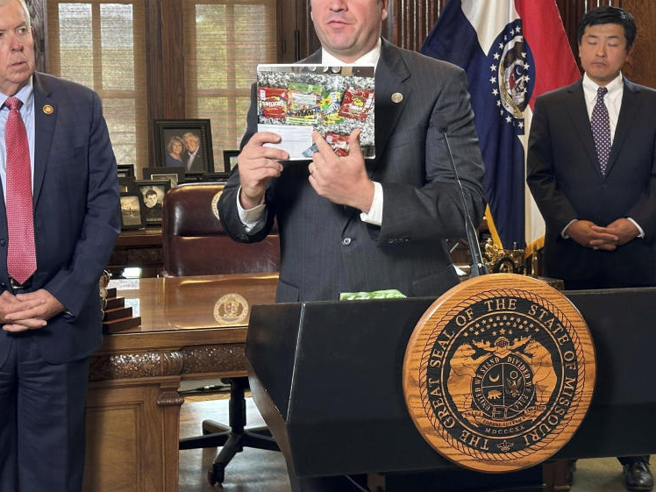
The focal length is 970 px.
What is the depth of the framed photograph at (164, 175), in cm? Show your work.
Edge pixels: (143, 176), (185, 177)
Real size ≈ 24.5 cm
Size in the image = √((185 - 143)² + (177 - 176)²) = 42 px
Depth = focal length × real size / size in the image = 970 × 24.5 / 42 = 565.8 cm
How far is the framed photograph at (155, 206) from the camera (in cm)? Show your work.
Edge pixels: (153, 180), (153, 226)
Real size ≈ 25.5 cm
Size in the image = 226 - 180 = 46 px
Depth = focal length × real size / size in the image = 970 × 25.5 / 46 = 537.7 cm
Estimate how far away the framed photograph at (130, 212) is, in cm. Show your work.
Edge pixels: (130, 193), (132, 229)
Real size ≈ 19.4 cm
Size in the image = √((132 - 130)² + (229 - 193)²) = 36 px
Depth = focal length × real size / size in the image = 970 × 19.4 / 36 = 522.7 cm
